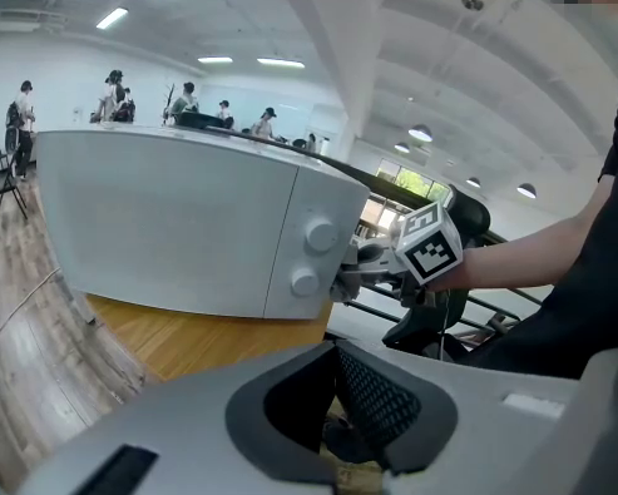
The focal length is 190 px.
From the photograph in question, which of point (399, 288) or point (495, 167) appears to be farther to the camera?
point (495, 167)

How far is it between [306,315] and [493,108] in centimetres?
464.1

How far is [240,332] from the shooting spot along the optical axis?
28.2cm

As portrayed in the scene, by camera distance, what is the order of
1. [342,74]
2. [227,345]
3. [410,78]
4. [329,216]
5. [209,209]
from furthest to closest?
[342,74]
[410,78]
[227,345]
[329,216]
[209,209]

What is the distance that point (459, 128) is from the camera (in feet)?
9.58

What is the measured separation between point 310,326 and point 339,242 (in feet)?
0.56

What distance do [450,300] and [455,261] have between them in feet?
2.43

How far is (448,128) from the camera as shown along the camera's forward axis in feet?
10.13

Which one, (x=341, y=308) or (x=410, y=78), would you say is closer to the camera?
(x=341, y=308)

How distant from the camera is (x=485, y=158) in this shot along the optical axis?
123.92 inches

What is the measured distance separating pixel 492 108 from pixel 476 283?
446.7 centimetres

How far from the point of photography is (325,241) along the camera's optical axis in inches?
9.23

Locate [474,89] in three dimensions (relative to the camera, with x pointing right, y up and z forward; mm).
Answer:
(2800, 2833, 1968)

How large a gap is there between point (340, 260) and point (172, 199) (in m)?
0.23

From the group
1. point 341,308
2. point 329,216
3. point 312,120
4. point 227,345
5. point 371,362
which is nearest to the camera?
point 371,362

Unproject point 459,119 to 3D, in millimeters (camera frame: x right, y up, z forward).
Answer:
(3030, 2698, 2731)

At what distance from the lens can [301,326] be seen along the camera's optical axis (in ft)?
1.06

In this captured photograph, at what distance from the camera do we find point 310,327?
1.074ft

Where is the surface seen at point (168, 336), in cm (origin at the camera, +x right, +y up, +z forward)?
(-20.9, -12.9, 23.8)

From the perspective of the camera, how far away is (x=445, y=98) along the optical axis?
2.48 metres

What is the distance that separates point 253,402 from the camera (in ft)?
0.17

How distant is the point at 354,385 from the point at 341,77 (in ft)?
15.53
